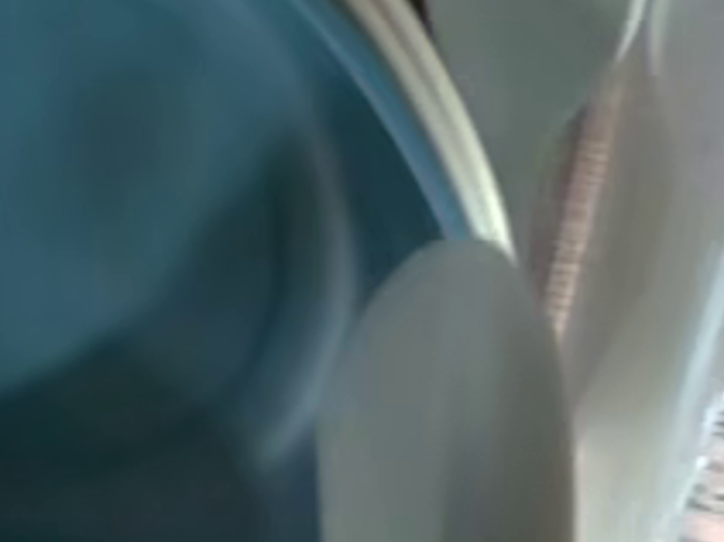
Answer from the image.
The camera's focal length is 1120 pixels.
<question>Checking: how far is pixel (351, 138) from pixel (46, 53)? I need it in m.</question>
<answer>Straight line: 0.051 meters.</answer>
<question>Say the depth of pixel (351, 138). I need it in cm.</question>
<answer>The depth is 17.6 centimeters.</answer>
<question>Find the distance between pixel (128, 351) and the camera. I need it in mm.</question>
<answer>It's roughly 201 millimeters from the lens.</answer>
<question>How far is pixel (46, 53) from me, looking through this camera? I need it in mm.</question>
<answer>Somewhere near 180 millimeters.</answer>
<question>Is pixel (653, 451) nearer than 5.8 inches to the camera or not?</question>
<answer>nope</answer>
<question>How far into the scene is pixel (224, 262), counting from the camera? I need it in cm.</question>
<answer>19.1 centimeters.</answer>
